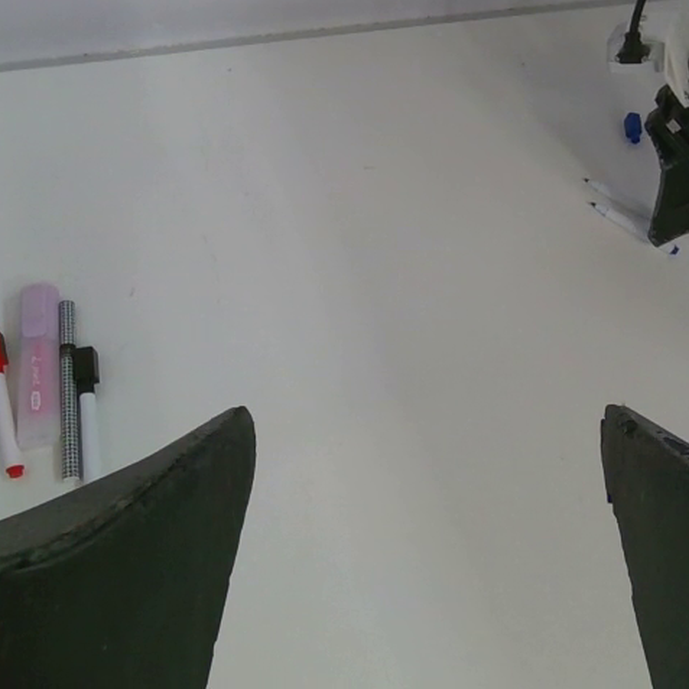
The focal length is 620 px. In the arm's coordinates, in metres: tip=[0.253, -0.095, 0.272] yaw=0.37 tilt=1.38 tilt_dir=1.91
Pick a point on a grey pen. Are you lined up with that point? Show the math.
Grey pen: pixel (72, 461)
Where the gripper would land if lowered vertically: (367, 580)
Error right in the image: about -0.187 m
Error up in the image: about 0.066 m
Image right, in the arm's axes = (cos(yaw), sin(yaw)) = (cos(0.37), sin(0.37)) = (0.932, 0.362)
Image up, in the arm's axes = (-sin(yaw), cos(yaw)) = (-0.362, 0.932)
Move = error right * image right + error up * image up = -0.187 * (0.932, 0.362) + 0.066 * (-0.362, 0.932) = (-0.198, -0.006) m
New position = tip + move = (0.253, -0.095) + (-0.198, -0.006) = (0.055, -0.101) m
Distance to move = sqrt((-0.198)^2 + (-0.006)^2) = 0.198 m
Lined up (within 0.02 m)? 0.198 >= 0.02, so no
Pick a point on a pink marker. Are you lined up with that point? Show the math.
Pink marker: pixel (38, 403)
Where the gripper would land if lowered vertically: (367, 580)
Error right in the image: about -0.215 m
Error up in the image: about 0.102 m
Image right, in the arm's axes = (cos(yaw), sin(yaw)) = (cos(0.37), sin(0.37)) = (0.932, 0.362)
Image up, in the arm's axes = (-sin(yaw), cos(yaw)) = (-0.362, 0.932)
Move = error right * image right + error up * image up = -0.215 * (0.932, 0.362) + 0.102 * (-0.362, 0.932) = (-0.237, 0.017) m
New position = tip + move = (0.253, -0.095) + (-0.237, 0.017) = (0.016, -0.078) m
Distance to move = sqrt((-0.237)^2 + 0.017^2) = 0.238 m
Lined up (within 0.02 m)? 0.238 >= 0.02, so no
